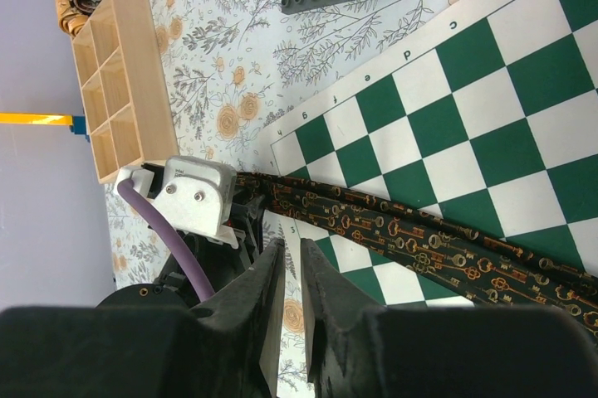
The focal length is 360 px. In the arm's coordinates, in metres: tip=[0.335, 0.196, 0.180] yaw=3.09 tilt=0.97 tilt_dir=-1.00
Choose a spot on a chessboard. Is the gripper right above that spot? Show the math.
Chessboard: pixel (480, 128)
Going straight down, the gripper lands at: (438, 201)
Error right in the picture ≈ 0.027 m
Error up in the picture ≈ 0.055 m
Picture right, in the arm's axes = (cos(yaw), sin(yaw)) = (cos(3.09), sin(3.09)) = (-0.999, 0.052)
Picture up, in the arm's axes = (-sin(yaw), cos(yaw)) = (-0.052, -0.999)
Move = error right × picture right + error up × picture up = 0.027 × (-0.999, 0.052) + 0.055 × (-0.052, -0.999) = (-0.030, -0.054) m
New position = tip + move = (0.335, 0.196) + (-0.030, -0.054) = (0.305, 0.142) m
Distance to move = √((-0.030)² + (-0.054)²) = 0.062 m
Lined up (within 0.02 m)? 0.062 ≥ 0.02, so no
